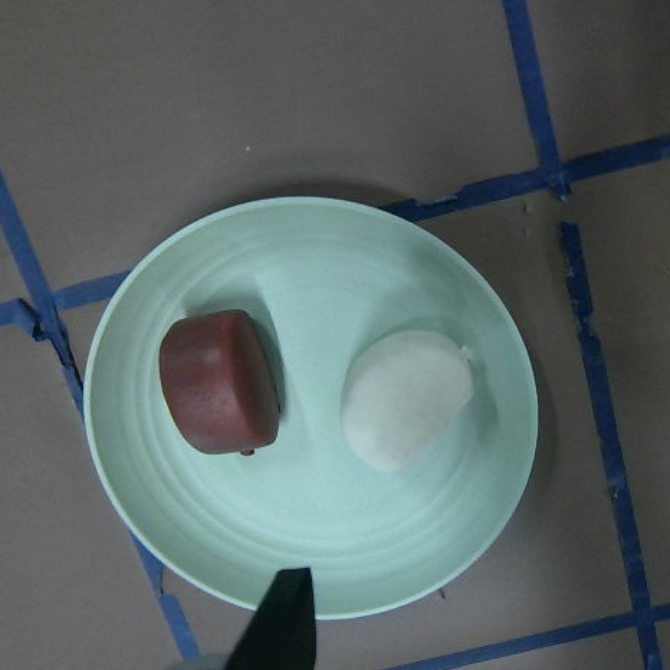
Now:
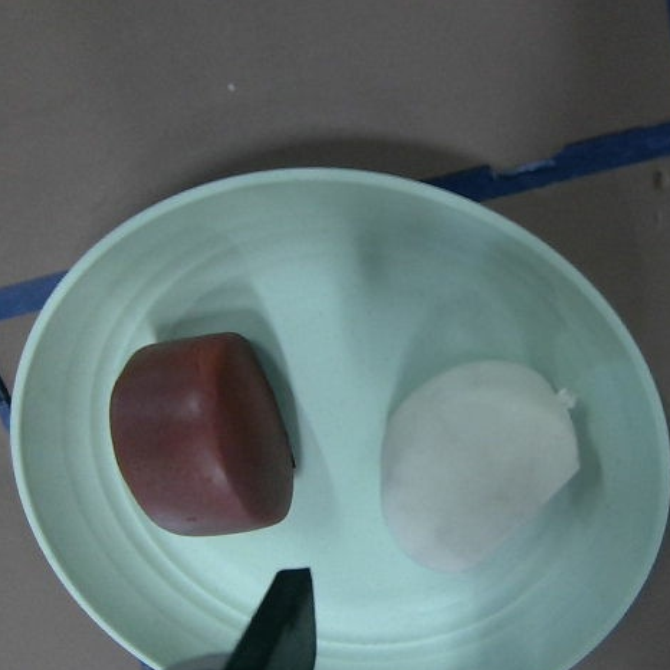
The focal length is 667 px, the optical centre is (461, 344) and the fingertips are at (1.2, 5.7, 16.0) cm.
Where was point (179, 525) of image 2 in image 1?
[202, 437]
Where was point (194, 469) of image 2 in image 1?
[215, 395]
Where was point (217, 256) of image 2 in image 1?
[232, 259]
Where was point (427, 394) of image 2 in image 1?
[373, 350]
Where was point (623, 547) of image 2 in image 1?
[512, 465]
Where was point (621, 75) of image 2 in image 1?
[497, 143]
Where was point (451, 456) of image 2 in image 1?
[387, 385]
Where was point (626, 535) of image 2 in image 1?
[513, 457]
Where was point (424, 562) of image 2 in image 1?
[370, 462]
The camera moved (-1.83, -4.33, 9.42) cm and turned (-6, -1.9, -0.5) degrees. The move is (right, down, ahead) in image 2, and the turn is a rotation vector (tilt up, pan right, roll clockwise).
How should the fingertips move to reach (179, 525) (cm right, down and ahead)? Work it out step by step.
Same point in image 1: (202, 437)
Lens distortion: small
With the camera's turn undone = (202, 437) rotated by (6, 1.9, 0.5) degrees = (229, 364)
Shift in y = 364 - 525 = -161 px
Pixels from centre = 364 - 344 = 20 px
Depth = (focal length × move down - pixels from centre × move ahead) / shift = (667 × (-4.33) - 20 × 9.42) / (-161) = (-2888.11 - 188.4) / (-161) = -3076.51 / (-161) = 19.1 cm
Right of the camera = (x - centre x) × depth / focal length = (179 - 461) × 19.1 / 667 = -8.1 cm
Down from the camera = (y - centre y) × depth / focal length = (525 - 344) × 19.1 / 667 = 5.2 cm
From the fingertips = (right, down, depth) - fingertips = (-8.1, 5.2, 19.1) - (1.2, 5.7, 16.0) = (-9.3, -0.5, 3.1) cm
Between the fingers? no
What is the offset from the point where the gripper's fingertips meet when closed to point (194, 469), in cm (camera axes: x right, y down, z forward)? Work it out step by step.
Same point in image 1: (215, 395)
Lens distortion: small
With the camera's turn undone = (215, 395) rotated by (6, 1.9, 0.5) degrees = (240, 323)
Shift in y = 323 - 469 = -146 px
Pixels from centre = 323 - 344 = -21 px
Depth = (focal length × move down - pixels from centre × move ahead) / shift = (667 × (-4.33) - (-21) × 9.42) / (-146) = (-2888.11 - (-197.82)) / (-146) = -2690.29 / (-146) = 18.4 cm
Right of the camera = (x - centre x) × depth / focal length = (194 - 461) × 18.4 / 667 = -7.4 cm
Down from the camera = (y - centre y) × depth / focal length = (469 - 344) × 18.4 / 667 = 3.4 cm
From the fingertips = (right, down, depth) - fingertips = (-7.4, 3.4, 18.4) - (1.2, 5.7, 16.0) = (-8.6, -2.3, 2.4) cm
Between the fingers? no
